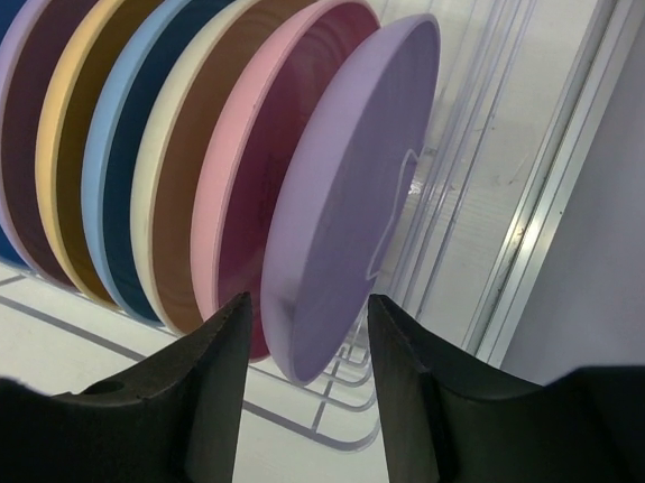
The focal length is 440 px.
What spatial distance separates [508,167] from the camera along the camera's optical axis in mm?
327

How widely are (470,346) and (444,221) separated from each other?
0.098 meters

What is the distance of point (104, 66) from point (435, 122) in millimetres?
237

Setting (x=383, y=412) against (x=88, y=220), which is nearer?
(x=383, y=412)

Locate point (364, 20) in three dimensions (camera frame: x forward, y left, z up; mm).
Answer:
(217, -21, 110)

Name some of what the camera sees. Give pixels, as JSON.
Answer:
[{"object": "pink plate", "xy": [258, 177]}, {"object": "lavender plate", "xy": [365, 188]}]

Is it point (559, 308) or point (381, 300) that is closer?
point (381, 300)

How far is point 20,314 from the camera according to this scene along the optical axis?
0.404m

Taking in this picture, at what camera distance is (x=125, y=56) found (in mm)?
165

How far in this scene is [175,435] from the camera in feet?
0.210

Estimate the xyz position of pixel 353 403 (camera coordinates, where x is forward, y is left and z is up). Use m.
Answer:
(0.357, -0.025, -0.131)

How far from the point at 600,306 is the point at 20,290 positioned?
1.604ft

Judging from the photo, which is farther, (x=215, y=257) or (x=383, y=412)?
(x=215, y=257)

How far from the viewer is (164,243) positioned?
175mm

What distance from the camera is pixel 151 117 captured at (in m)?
0.164

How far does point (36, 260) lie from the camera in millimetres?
206

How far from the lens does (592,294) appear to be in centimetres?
31.9

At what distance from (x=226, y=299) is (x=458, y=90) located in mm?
243
